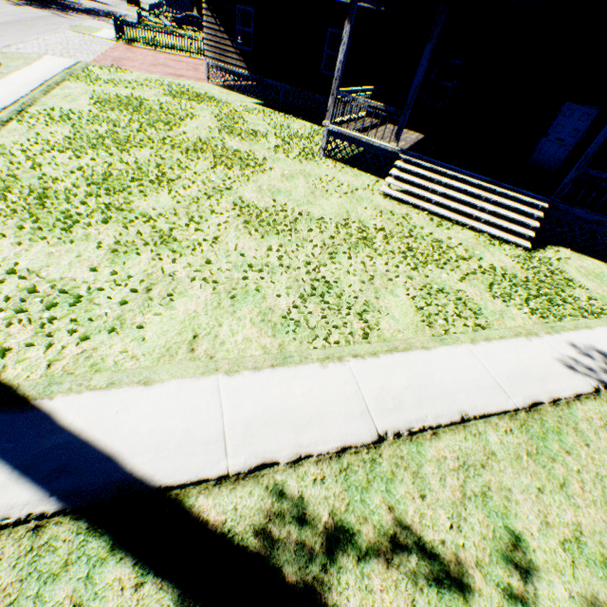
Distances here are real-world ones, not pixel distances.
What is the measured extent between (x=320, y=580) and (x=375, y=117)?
16.0 m

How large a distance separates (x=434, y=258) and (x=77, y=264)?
7.20 meters

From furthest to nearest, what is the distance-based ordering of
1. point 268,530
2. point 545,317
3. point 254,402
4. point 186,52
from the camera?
1. point 186,52
2. point 545,317
3. point 254,402
4. point 268,530

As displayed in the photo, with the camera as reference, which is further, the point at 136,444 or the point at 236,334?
the point at 236,334

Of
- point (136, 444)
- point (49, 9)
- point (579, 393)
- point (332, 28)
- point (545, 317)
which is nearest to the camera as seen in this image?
point (136, 444)

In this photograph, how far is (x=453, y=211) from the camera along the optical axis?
9789 millimetres

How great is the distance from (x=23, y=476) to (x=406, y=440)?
3.84m

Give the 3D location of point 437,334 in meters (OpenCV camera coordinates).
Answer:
(2.33, 0.54, 5.28)

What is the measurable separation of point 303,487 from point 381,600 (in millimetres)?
1041

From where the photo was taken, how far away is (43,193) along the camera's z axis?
20.0ft

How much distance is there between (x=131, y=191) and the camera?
675 cm

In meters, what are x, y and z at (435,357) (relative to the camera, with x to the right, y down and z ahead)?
(2.06, 0.84, 4.73)

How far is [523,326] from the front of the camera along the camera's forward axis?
5848 mm

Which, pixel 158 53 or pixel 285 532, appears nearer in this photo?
pixel 285 532

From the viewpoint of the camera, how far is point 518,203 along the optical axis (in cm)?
905

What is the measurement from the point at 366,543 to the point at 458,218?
8.67 meters

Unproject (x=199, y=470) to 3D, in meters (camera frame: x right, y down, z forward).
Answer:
(-1.02, 1.65, 2.99)

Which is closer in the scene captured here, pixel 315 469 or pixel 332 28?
pixel 315 469

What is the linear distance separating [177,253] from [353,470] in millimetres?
4557

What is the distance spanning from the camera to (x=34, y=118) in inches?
353

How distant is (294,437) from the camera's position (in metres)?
3.41

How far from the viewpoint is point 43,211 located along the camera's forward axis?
5734 millimetres

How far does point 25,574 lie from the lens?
228cm
